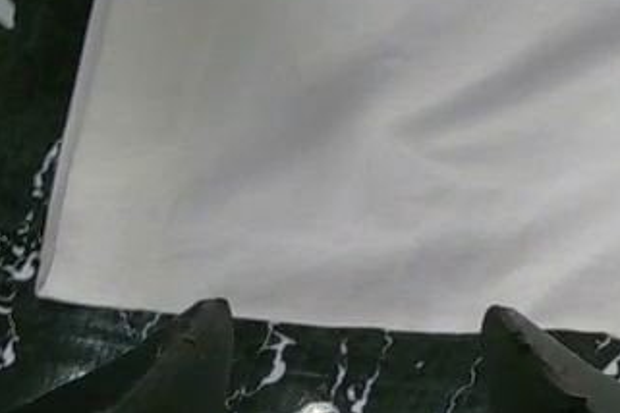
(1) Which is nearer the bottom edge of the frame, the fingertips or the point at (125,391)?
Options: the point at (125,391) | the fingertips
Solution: the point at (125,391)
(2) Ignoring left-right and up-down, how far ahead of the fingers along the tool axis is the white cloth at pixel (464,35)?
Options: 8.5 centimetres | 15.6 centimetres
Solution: 8.5 centimetres
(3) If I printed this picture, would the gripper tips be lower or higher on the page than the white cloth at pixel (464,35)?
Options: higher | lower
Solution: lower
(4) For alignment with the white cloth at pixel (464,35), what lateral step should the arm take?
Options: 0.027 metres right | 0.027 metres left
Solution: 0.027 metres right
